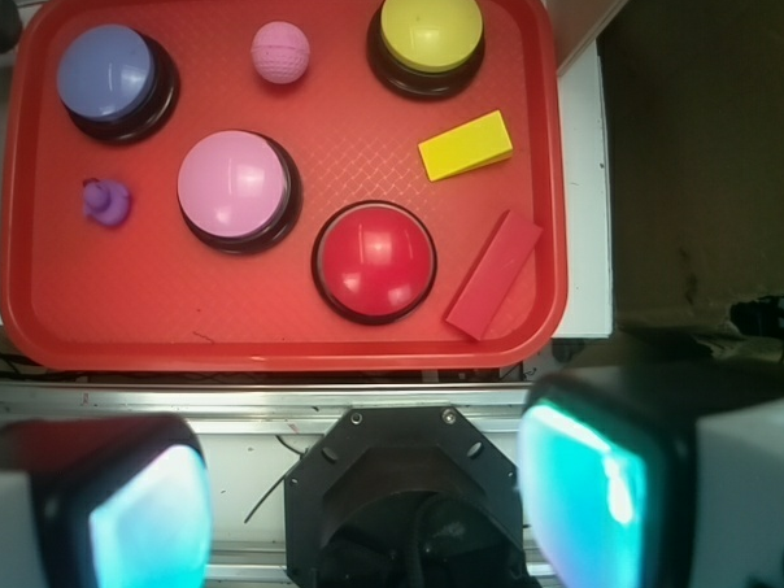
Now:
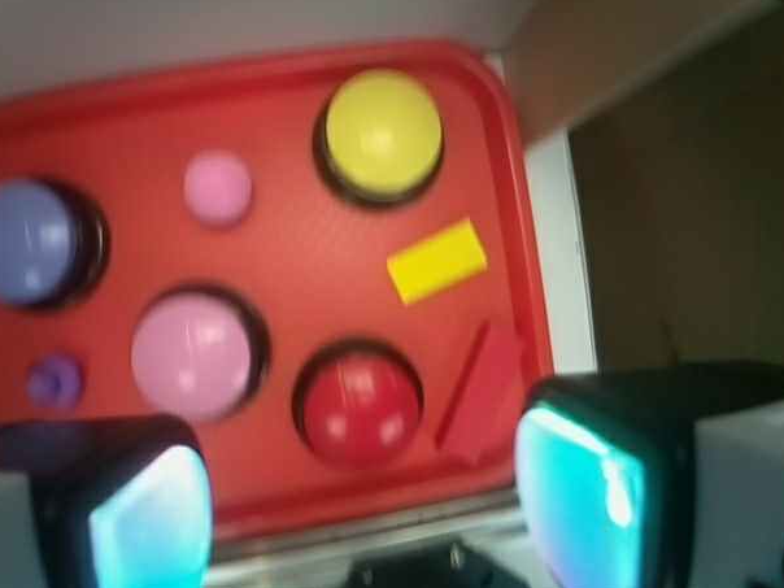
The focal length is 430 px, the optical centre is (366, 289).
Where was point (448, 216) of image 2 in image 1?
[481, 110]
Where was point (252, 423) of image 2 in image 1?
[273, 269]
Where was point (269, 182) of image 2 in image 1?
[325, 60]
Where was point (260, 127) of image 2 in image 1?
[324, 16]
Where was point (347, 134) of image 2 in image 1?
[398, 15]
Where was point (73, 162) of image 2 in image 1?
[163, 27]
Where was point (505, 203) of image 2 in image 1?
[535, 104]
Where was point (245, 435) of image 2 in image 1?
[265, 279]
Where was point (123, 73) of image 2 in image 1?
out of view
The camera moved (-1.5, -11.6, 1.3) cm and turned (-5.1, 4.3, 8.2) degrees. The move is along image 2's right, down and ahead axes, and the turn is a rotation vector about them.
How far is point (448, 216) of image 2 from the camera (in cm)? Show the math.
Match in image 1: (481, 110)
Lens distortion: small
With the camera's turn undone = (481, 110) rotated by (5.1, -4.3, -8.2) degrees = (421, 54)
Disparity in y = 54 - 216 = -162 px
Pixels from centre = 54 - 289 = -235 px
Depth = (focal length * move down - pixels from centre * move ahead) / disparity = (430 * (-11.6) - (-235) * 1.3) / (-162) = (-4988 - (-305.5)) / (-162) = -4682.5 / (-162) = 28.9 cm
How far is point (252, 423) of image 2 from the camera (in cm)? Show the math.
Match in image 1: (273, 269)
Lens distortion: small
With the camera's turn undone = (273, 269) rotated by (5.1, -4.3, -8.2) degrees = (233, 246)
Disparity in y = 246 - 423 = -177 px
Pixels from centre = 246 - 289 = -43 px
Depth = (focal length * move down - pixels from centre * move ahead) / disparity = (430 * (-11.6) - (-43) * 1.3) / (-177) = (-4988 - (-55.9)) / (-177) = -4932.1 / (-177) = 27.9 cm
